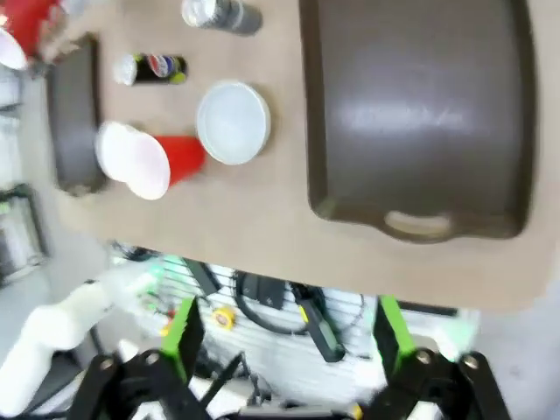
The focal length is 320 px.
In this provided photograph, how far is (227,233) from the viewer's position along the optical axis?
21.27 inches

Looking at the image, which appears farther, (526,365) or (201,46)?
(526,365)

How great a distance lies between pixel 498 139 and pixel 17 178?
4.39 m

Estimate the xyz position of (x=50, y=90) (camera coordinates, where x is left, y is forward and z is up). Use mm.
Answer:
(654, 666, 353)

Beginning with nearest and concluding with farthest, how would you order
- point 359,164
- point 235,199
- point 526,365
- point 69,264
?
point 359,164
point 235,199
point 526,365
point 69,264

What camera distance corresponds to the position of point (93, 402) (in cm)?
7.0

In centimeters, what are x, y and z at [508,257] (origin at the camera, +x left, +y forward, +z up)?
(-29.8, 34.6, -5.4)

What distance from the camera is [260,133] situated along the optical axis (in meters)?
0.44

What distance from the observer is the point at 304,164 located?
43.7 centimetres

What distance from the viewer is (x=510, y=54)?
0.876ft

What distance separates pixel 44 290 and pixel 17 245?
2.886ft

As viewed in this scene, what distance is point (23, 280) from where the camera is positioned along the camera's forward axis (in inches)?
125.39

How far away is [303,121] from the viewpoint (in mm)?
416

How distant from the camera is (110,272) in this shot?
0.84 meters

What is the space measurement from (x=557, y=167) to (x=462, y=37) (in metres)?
0.20

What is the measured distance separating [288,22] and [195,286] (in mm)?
698

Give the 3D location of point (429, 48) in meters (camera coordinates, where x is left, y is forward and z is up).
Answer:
(-0.171, 0.311, 0.198)

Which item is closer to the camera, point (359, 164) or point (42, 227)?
point (359, 164)

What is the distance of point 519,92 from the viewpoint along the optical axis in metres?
0.28

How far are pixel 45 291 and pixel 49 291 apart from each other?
0.226 ft

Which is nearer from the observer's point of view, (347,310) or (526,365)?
(347,310)

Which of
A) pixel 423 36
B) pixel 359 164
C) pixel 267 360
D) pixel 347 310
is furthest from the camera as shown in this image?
pixel 267 360

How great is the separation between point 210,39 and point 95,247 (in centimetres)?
276.3
